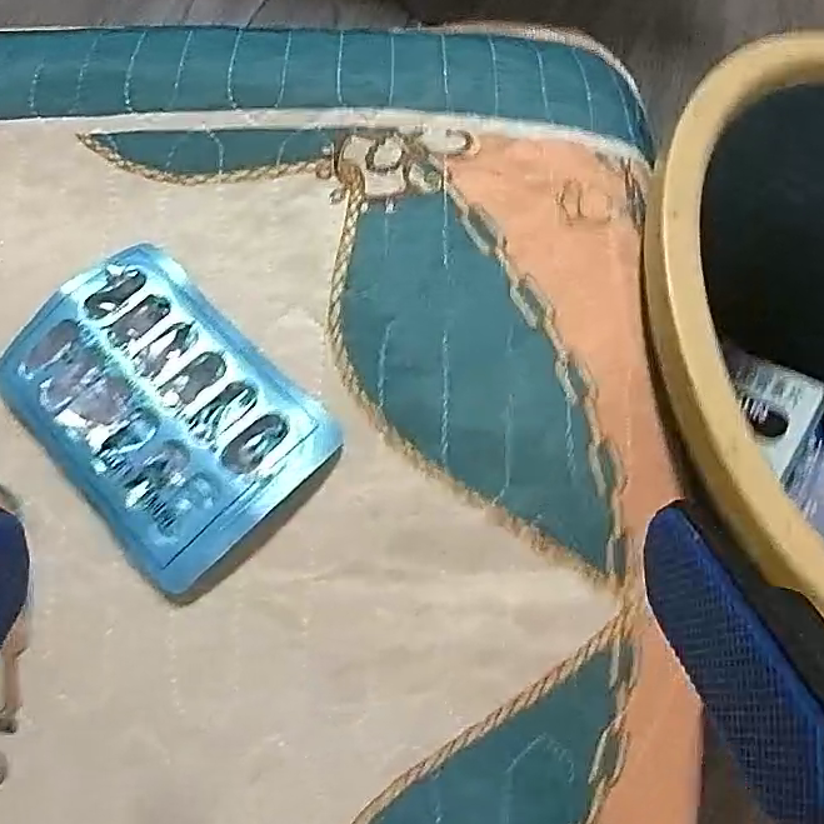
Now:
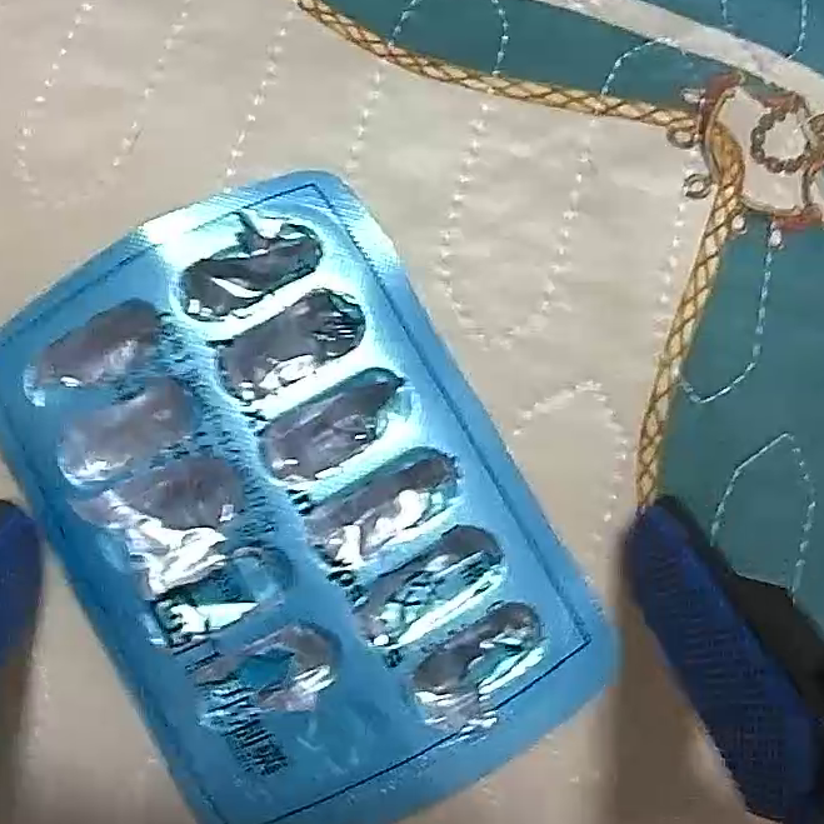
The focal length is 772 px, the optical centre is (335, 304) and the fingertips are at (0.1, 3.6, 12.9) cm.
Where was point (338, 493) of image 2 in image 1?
[171, 380]
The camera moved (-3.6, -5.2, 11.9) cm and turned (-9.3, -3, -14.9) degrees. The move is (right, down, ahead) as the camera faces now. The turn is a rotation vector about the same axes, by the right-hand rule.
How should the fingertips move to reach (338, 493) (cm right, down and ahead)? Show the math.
In image 1: (171, 380)
Lens distortion: small
With the camera's turn undone = (171, 380) rotated by (9.3, 3, 14.9) degrees = (215, 216)
Disparity in y = 216 - 493 = -277 px
Pixels from centre = 216 - 304 = -88 px
Depth = (focal length * move down - pixels from centre * move ahead) / disparity = (772 * (-5.2) - (-88) * 11.9) / (-277) = (-4014.4 - (-1047.2)) / (-277) = -2967.2 / (-277) = 10.7 cm
Right of the camera = (x - centre x) * depth / focal length = (338 - 335) * 10.7 / 772 = 0.0 cm
Down from the camera = (y - centre y) * depth / focal length = (493 - 304) * 10.7 / 772 = 2.6 cm
Offset = (right, down, depth) - fingertips = (0.0, 2.6, 10.7) - (0.1, 3.6, 12.9) = (-0.1, -1.0, -2.2) cm
Between the fingers? maybe
